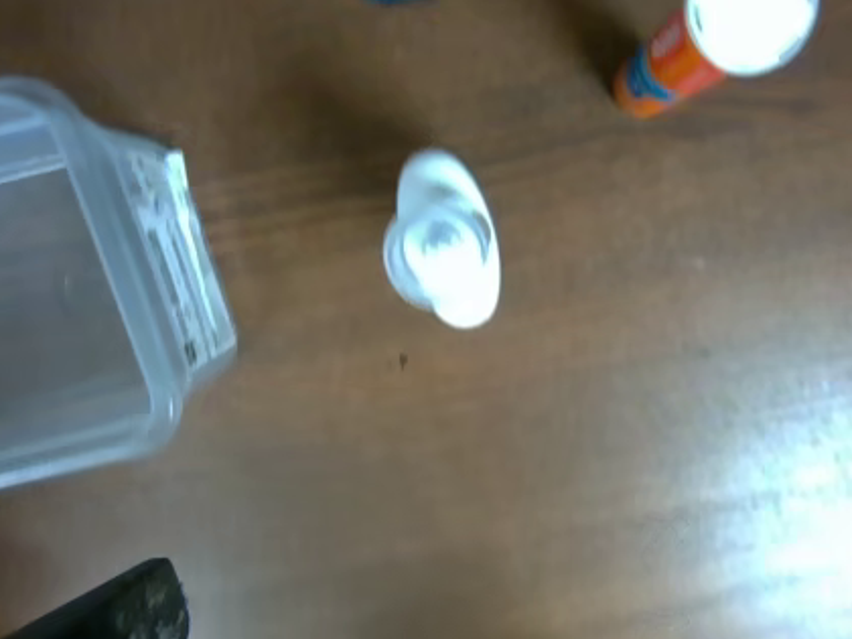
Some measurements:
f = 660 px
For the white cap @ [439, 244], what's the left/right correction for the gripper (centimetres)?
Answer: 1.8 cm to the left
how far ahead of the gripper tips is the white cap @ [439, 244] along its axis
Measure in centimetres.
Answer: 11.0 cm
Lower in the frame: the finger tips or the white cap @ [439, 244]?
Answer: The finger tips
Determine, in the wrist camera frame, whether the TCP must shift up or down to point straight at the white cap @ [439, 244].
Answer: Up
